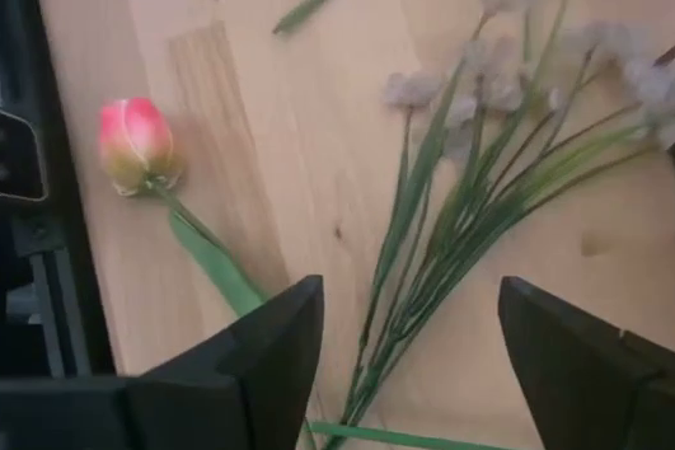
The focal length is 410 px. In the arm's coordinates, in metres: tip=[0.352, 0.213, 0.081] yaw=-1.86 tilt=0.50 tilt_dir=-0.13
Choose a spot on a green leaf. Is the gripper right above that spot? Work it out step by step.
Green leaf: pixel (390, 437)
Spot straight below the gripper: (414, 289)
Error right in the image ≈ -0.011 m
Error up in the image ≈ -0.066 m
Image right, in the arm's axes = (cos(yaw), sin(yaw)) = (cos(-1.86), sin(-1.86)) = (-0.285, -0.958)
Image up, in the arm's axes = (-sin(yaw), cos(yaw)) = (0.958, -0.285)
Move = error right × image right + error up × image up = -0.011 × (-0.285, -0.958) + (-0.066) × (0.958, -0.285) = (-0.060, 0.029) m
Target = tip + move = (0.352, 0.213) + (-0.060, 0.029) = (0.292, 0.242) m
Length of the move = √((-0.060)² + 0.029²) = 0.067 m
Lined up (within 0.02 m)? 0.067 ≥ 0.02, so no
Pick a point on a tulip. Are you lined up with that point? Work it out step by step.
Tulip: pixel (141, 163)
Spot straight below the gripper: (414, 289)
Error right in the image ≈ -0.121 m
Error up in the image ≈ 0.056 m
Image right, in the arm's axes = (cos(yaw), sin(yaw)) = (cos(-1.86), sin(-1.86)) = (-0.285, -0.958)
Image up, in the arm's axes = (-sin(yaw), cos(yaw)) = (0.958, -0.285)
Move = error right × image right + error up × image up = -0.121 × (-0.285, -0.958) + 0.056 × (0.958, -0.285) = (0.088, 0.100) m
Target = tip + move = (0.352, 0.213) + (0.088, 0.100) = (0.440, 0.313) m
Length of the move = √(0.088² + 0.100²) = 0.133 m
Lined up (within 0.02 m)? 0.133 ≥ 0.02, so no
